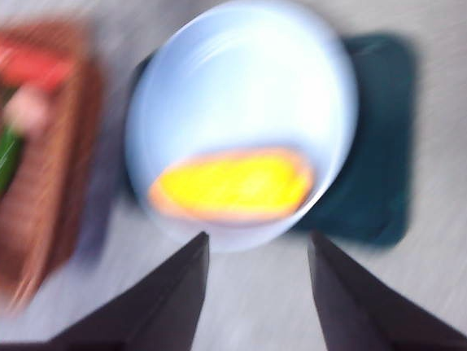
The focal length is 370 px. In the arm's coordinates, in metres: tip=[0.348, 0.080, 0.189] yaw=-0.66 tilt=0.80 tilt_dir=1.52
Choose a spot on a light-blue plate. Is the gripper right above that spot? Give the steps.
Light-blue plate: at (255, 73)
Where the gripper would land: (372, 248)
Offset right in the picture ~ -0.086 m
Offset up in the picture ~ 0.146 m
Picture right, in the arm's axes = (cos(yaw), sin(yaw)) = (cos(-0.66), sin(-0.66)) = (0.790, -0.613)
Picture up, in the arm's axes = (-sin(yaw), cos(yaw)) = (0.613, 0.790)
Move = offset right * picture right + offset up * picture up = -0.086 * (0.790, -0.613) + 0.146 * (0.613, 0.790) = (0.022, 0.168) m
New position = tip + move = (0.348, 0.080) + (0.022, 0.168) = (0.370, 0.248) m
Distance to move = sqrt(0.022**2 + 0.168**2) = 0.169 m
Lined up (within 0.02 m)? 0.169 >= 0.02, so no
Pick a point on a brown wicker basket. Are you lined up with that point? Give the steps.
Brown wicker basket: at (41, 220)
Where the gripper would land: (372, 248)
Offset right in the picture ~ -0.261 m
Offset up in the picture ~ 0.020 m
Picture right, in the arm's axes = (cos(yaw), sin(yaw)) = (cos(-0.66), sin(-0.66)) = (0.790, -0.613)
Picture up, in the arm's axes = (-sin(yaw), cos(yaw)) = (0.613, 0.790)
Move = offset right * picture right + offset up * picture up = -0.261 * (0.790, -0.613) + 0.020 * (0.613, 0.790) = (-0.194, 0.176) m
New position = tip + move = (0.348, 0.080) + (-0.194, 0.176) = (0.154, 0.256) m
Distance to move = sqrt((-0.194)**2 + 0.176**2) = 0.262 m
Lined up (within 0.02 m)? 0.262 >= 0.02, so no
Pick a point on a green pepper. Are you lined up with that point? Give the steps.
Green pepper: at (6, 153)
Where the gripper would land: (372, 248)
Offset right in the picture ~ -0.367 m
Offset up in the picture ~ 0.095 m
Picture right, in the arm's axes = (cos(yaw), sin(yaw)) = (cos(-0.66), sin(-0.66)) = (0.790, -0.613)
Picture up, in the arm's axes = (-sin(yaw), cos(yaw)) = (0.613, 0.790)
Move = offset right * picture right + offset up * picture up = -0.367 * (0.790, -0.613) + 0.095 * (0.613, 0.790) = (-0.232, 0.300) m
New position = tip + move = (0.348, 0.080) + (-0.232, 0.300) = (0.116, 0.380) m
Distance to move = sqrt((-0.232)**2 + 0.300**2) = 0.379 m
Lined up (within 0.02 m)? 0.379 >= 0.02, so no
